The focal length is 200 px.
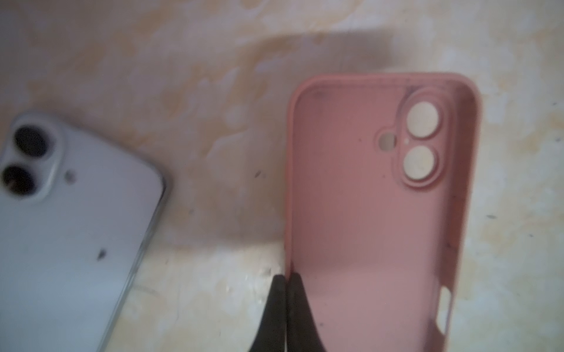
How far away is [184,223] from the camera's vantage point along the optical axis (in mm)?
110

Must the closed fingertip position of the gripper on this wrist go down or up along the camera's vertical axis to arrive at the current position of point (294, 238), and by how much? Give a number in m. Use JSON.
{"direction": "up", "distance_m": 0.022}

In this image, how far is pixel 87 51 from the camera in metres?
0.093

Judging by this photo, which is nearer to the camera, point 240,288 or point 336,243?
point 336,243

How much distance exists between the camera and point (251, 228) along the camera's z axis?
11.3cm

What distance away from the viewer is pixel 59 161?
92mm

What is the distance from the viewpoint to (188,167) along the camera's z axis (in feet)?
0.345

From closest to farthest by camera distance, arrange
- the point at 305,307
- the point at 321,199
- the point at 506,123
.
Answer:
the point at 305,307
the point at 321,199
the point at 506,123

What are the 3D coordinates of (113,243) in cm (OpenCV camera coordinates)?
(-8.8, 3.3, 10.1)

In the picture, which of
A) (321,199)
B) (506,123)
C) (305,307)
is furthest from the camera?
(506,123)

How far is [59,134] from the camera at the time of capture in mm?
90

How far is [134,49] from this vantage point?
9.4 cm

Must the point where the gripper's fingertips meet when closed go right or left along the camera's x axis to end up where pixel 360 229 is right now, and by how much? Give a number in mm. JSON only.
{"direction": "right", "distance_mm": 37}

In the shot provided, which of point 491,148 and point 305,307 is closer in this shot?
point 305,307

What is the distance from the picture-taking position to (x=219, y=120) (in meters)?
0.103

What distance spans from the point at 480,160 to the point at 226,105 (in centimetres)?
14.9

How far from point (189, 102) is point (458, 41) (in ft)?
0.474

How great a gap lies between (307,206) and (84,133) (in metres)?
0.108

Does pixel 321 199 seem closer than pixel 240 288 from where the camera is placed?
Yes

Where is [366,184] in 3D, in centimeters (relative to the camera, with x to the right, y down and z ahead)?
(3.8, 0.5, 9.5)

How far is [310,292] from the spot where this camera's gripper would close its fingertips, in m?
0.015

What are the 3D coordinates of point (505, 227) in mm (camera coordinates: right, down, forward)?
(141, 32, 127)

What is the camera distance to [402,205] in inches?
3.81

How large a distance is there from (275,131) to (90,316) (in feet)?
0.447

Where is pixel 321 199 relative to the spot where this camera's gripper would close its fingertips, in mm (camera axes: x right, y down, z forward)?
(18, -40, 1)

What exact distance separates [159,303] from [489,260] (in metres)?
0.209
